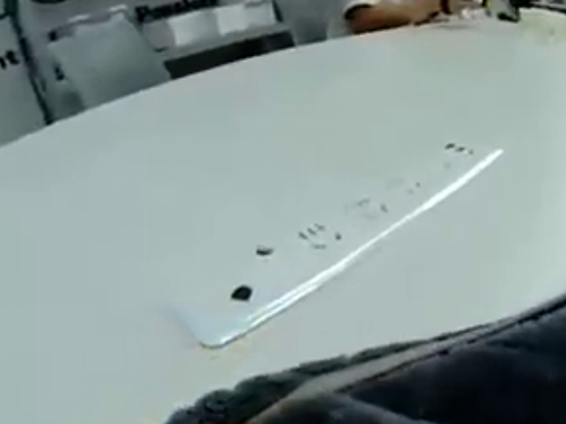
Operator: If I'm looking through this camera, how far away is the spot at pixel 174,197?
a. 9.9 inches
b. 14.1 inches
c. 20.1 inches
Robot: b
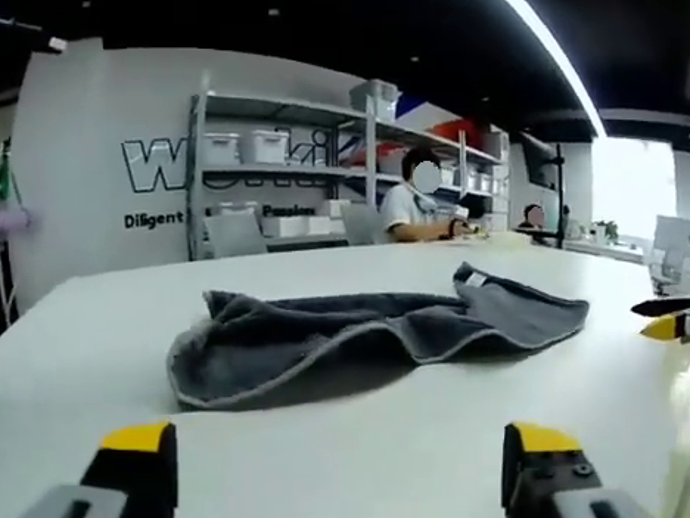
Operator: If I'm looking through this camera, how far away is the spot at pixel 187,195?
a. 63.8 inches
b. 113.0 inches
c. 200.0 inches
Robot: b
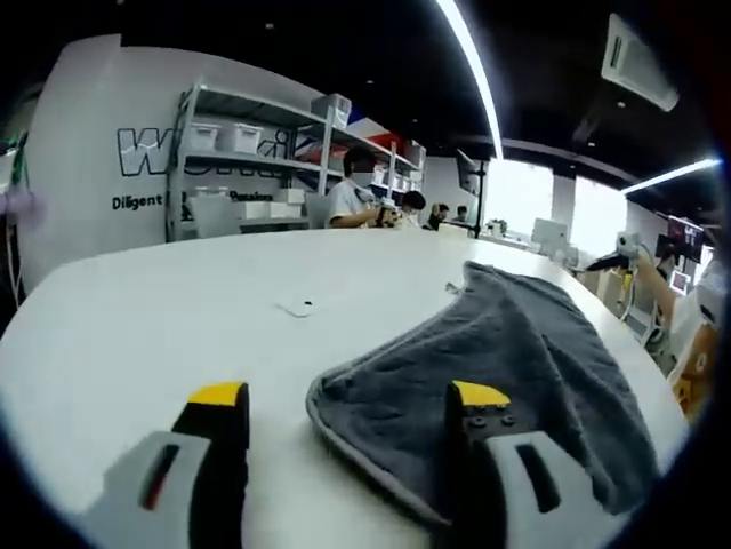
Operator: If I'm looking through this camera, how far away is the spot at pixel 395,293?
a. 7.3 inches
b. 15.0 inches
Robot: b
